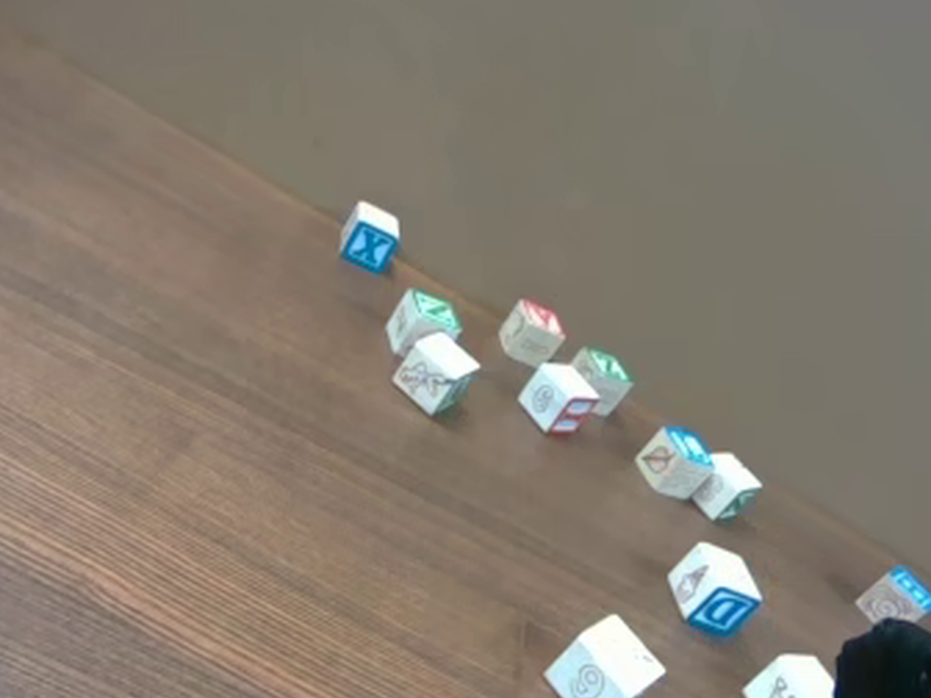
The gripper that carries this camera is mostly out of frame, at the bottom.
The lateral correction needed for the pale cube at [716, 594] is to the right.
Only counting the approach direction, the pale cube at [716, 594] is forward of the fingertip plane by twenty-eight centimetres.
